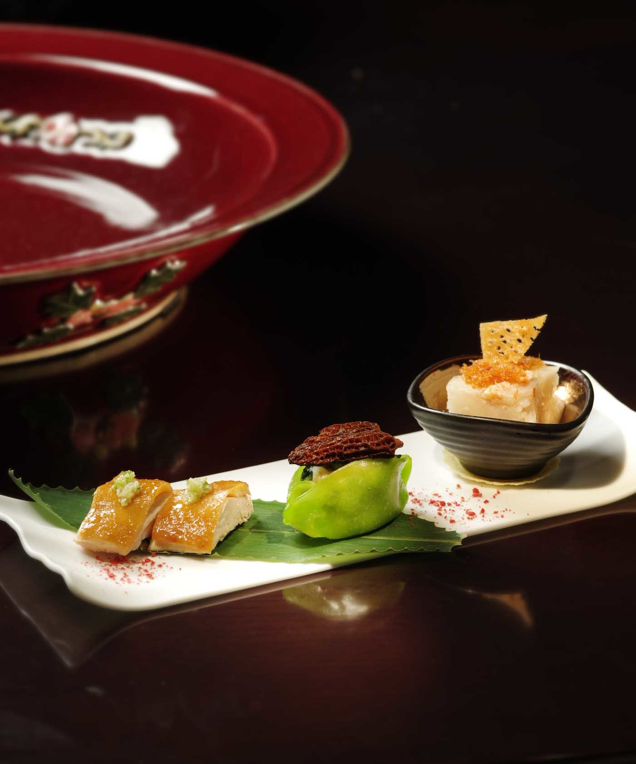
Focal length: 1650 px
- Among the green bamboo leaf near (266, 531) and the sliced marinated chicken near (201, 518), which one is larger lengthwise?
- That would be the green bamboo leaf.
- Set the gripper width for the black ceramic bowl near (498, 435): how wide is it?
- The black ceramic bowl near (498, 435): about 73 mm.
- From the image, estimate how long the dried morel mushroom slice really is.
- 47 mm end to end.
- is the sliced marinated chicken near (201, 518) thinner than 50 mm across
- yep
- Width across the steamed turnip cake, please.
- Roughly 46 mm.
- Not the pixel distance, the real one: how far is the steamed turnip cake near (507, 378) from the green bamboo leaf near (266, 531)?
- About 126 mm apart.
